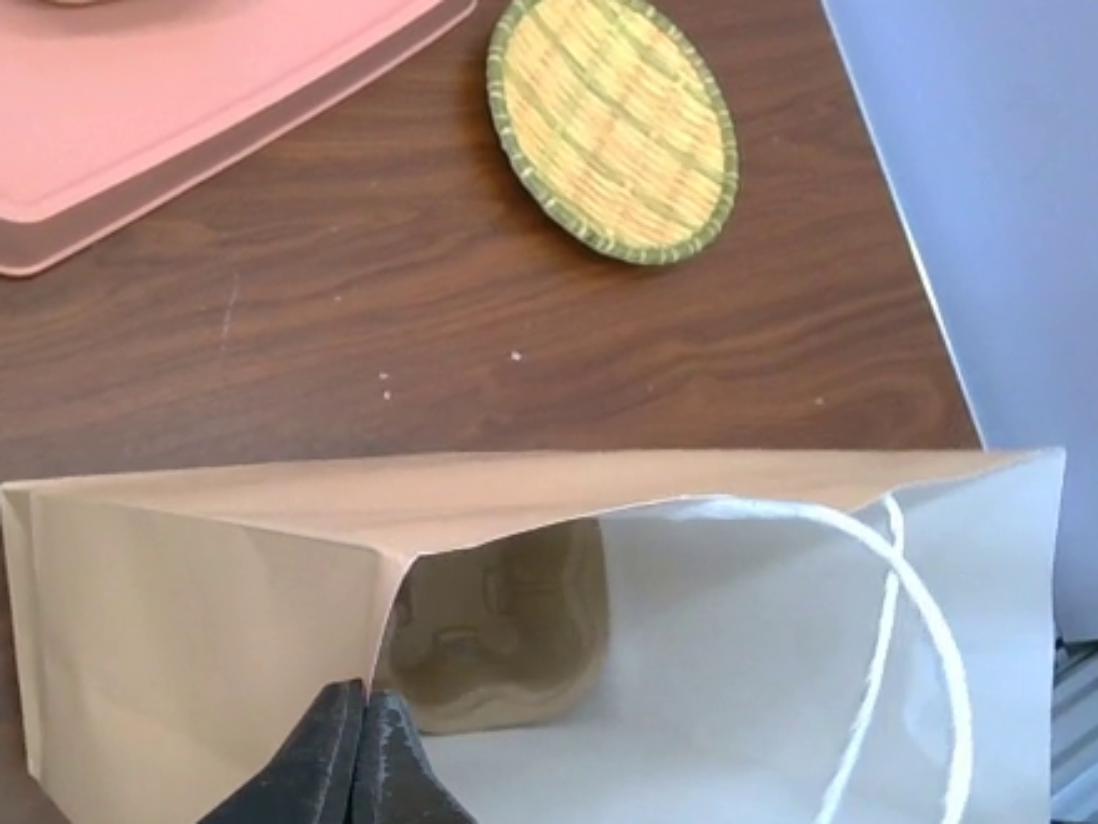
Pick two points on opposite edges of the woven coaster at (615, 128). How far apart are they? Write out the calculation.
Physical size: about 17.8 cm
Edge pixels: (514, 3), (711, 239)
Size in the image = sqrt((711 - 514)^2 + (239 - 3)^2) = 307 px
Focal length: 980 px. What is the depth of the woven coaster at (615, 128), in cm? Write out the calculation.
Distance from the camera = focal length * physical size / size in the image = 980 * 17.8 / 307 = 56.8 cm
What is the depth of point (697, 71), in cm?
60.9
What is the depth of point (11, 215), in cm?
38.8
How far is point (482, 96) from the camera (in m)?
0.556
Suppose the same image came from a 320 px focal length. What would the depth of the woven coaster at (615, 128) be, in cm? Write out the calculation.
Distance from the camera = focal length * physical size / size in the image = 320 * 17.8 / 307 = 18.6 cm
